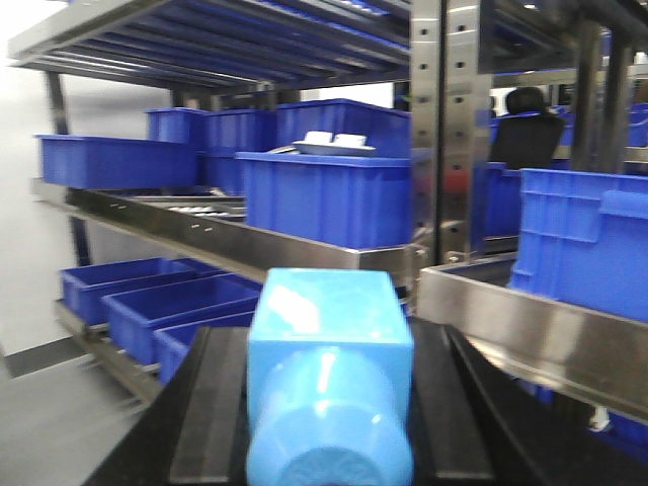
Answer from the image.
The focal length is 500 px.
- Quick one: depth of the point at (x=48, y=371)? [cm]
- Looks like 227.0 cm.
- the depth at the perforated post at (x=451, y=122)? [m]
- It's about 0.809 m away.
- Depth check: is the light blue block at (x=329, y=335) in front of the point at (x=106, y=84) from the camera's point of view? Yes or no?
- Yes.
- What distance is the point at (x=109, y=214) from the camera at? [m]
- It's about 1.517 m away.
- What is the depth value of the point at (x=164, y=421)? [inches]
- Estimated at 3.3 in.
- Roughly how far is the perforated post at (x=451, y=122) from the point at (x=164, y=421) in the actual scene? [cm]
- Around 78.7 cm, point to point.
